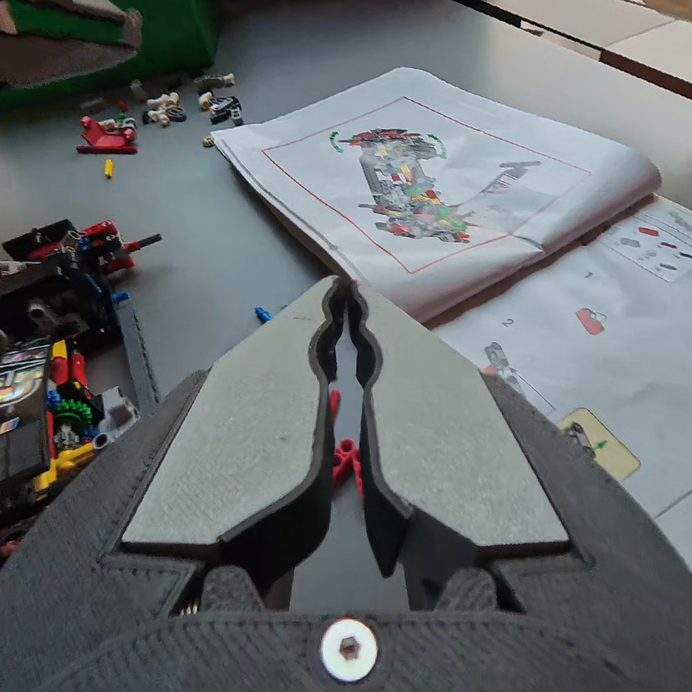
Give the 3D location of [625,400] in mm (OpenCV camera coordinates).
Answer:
(117, 23, 197)

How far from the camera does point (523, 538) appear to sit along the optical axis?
0.217ft

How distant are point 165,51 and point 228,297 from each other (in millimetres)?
360

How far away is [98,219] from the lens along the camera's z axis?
34.2cm

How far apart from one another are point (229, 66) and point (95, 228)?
0.300 meters

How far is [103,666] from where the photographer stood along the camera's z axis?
0.163 feet

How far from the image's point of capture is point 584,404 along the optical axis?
0.199 meters

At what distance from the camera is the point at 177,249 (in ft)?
1.010

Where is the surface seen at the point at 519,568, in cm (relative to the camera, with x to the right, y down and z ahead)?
(2.3, 2.9, 6.3)

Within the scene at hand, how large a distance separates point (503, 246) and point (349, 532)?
163 mm

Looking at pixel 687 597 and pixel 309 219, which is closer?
pixel 687 597

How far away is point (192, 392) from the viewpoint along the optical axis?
0.091m

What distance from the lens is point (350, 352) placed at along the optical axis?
0.233m

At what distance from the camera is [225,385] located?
9.2 cm

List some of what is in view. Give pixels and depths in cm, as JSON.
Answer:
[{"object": "open instruction booklet", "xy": [441, 189], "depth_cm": 29.1}]

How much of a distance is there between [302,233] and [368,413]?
20.7 cm
